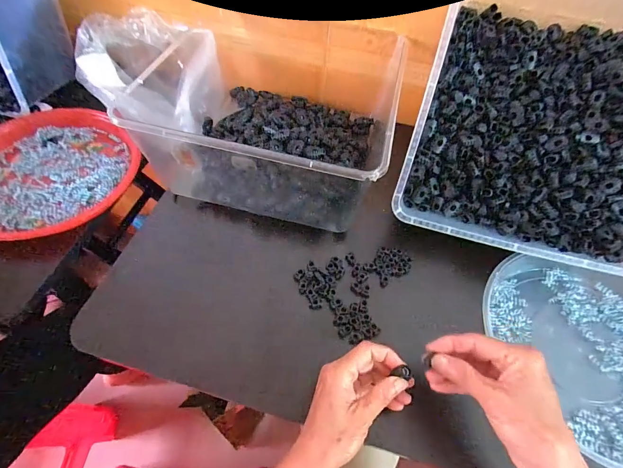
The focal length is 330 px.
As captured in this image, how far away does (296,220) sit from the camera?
439 mm

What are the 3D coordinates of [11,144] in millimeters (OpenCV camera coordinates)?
(-460, -137, 511)

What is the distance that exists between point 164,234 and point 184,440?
0.798 metres

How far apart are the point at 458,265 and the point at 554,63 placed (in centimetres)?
27.6

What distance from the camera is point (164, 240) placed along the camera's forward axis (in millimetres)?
493

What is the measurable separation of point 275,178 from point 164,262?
0.691ft

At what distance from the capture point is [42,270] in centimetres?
60.5

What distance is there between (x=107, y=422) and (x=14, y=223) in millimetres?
710

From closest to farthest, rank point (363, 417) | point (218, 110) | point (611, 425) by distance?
1. point (363, 417)
2. point (611, 425)
3. point (218, 110)

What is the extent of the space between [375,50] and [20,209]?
0.550 m

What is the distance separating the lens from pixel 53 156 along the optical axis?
19.83 inches

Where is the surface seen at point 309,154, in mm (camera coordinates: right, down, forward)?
(-2, -106, 444)

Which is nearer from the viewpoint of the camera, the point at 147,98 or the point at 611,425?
the point at 611,425

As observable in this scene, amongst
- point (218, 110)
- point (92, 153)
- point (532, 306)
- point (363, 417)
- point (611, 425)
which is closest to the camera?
point (363, 417)

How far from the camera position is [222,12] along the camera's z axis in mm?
529

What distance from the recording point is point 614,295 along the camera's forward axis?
41.2 cm

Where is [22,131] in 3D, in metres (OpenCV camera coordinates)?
(-0.456, -0.161, 0.525)

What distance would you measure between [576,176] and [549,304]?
155 millimetres

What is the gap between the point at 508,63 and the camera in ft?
1.391

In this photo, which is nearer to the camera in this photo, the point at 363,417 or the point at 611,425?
the point at 363,417

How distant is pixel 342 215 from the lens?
1.459 ft

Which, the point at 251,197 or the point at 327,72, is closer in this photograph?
the point at 251,197

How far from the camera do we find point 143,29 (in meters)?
0.549
